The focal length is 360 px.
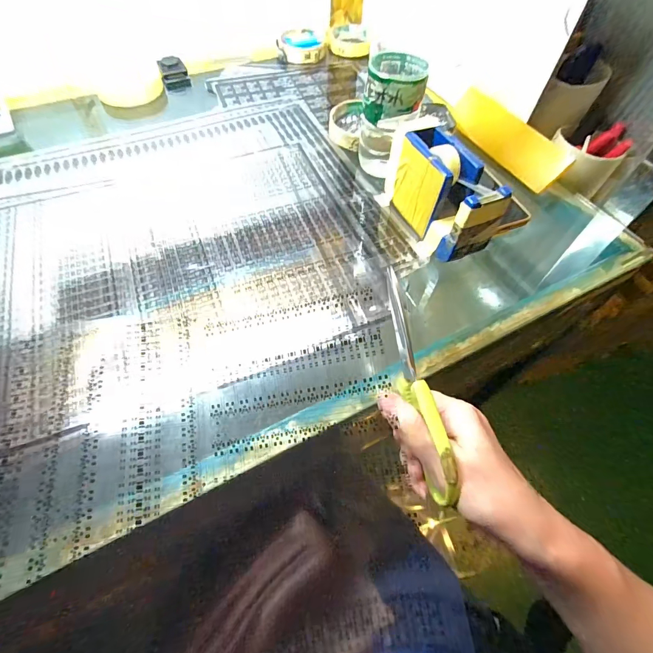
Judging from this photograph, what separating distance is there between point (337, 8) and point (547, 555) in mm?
867

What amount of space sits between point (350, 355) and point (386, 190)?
0.22 meters

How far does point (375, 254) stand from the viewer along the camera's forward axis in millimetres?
376

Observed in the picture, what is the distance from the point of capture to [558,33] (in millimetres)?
386

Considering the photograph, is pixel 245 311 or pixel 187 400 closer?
pixel 187 400

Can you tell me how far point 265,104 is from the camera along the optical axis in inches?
20.98

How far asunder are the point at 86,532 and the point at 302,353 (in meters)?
0.19

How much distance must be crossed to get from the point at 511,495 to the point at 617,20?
58.9 centimetres

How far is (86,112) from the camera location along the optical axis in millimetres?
571

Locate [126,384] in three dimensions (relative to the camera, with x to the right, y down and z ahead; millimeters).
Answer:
(-152, 44, 273)

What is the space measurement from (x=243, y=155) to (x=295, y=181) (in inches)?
3.40

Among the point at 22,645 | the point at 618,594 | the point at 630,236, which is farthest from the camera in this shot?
the point at 630,236

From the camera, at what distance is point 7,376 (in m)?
0.28

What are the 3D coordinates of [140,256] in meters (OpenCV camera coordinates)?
(-0.189, -0.072, 0.364)

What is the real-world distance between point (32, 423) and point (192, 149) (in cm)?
36.8

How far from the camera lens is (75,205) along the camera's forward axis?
40.1cm

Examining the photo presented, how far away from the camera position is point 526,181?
1.512 feet

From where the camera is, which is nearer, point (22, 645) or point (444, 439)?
point (444, 439)

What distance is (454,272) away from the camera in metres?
0.75

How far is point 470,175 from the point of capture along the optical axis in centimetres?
34.5

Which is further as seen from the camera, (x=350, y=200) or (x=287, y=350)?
(x=350, y=200)

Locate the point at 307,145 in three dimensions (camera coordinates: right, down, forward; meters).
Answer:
(-0.026, -0.241, 0.477)

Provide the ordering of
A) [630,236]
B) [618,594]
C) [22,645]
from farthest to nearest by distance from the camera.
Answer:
[630,236] → [22,645] → [618,594]
